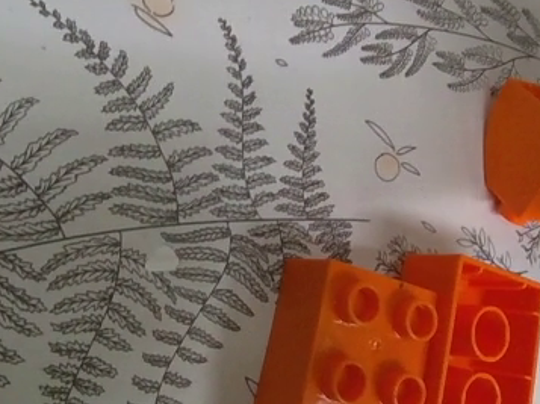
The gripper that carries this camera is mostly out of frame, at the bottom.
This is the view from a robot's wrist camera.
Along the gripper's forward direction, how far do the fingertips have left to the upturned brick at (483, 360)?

~3.9 centimetres

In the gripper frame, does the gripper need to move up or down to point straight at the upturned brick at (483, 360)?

down

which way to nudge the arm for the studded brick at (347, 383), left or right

right

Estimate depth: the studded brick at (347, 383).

~12.4 centimetres

